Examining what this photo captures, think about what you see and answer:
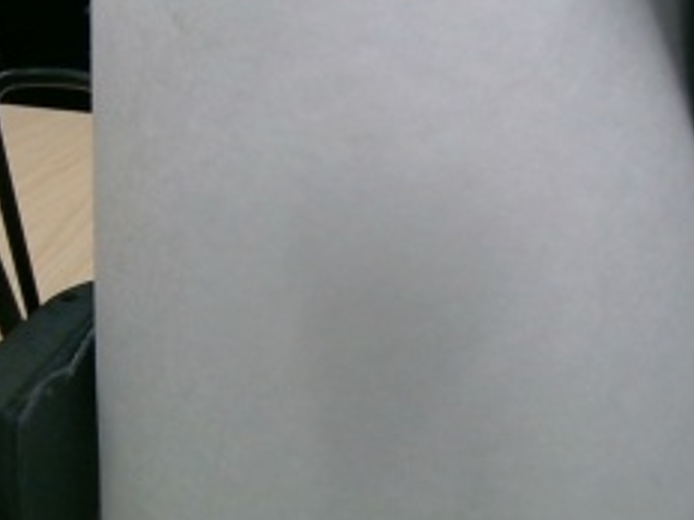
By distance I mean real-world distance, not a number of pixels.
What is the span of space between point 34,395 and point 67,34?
1343mm

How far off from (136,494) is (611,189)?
52mm

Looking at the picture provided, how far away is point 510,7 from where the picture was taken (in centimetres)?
5.1

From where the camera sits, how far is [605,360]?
0.06 meters

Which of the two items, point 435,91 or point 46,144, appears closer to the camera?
point 435,91

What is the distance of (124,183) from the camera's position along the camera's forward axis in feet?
0.20

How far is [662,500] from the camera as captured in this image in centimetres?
5.7

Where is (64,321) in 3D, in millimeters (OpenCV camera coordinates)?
(-34, 7, 77)

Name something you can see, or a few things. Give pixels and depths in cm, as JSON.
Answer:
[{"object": "white wall", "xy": [405, 279], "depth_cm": 5.2}]

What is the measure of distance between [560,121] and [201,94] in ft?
0.10

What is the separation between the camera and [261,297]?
0.05 metres

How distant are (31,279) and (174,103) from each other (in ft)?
0.78

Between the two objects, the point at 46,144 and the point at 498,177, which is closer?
the point at 498,177

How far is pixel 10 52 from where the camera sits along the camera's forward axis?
127.9 centimetres

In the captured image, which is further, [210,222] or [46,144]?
[46,144]

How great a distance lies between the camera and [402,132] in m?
0.05

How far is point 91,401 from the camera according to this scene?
7.3 cm

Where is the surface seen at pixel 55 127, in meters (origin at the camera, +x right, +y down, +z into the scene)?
(-0.246, -0.112, 0.539)
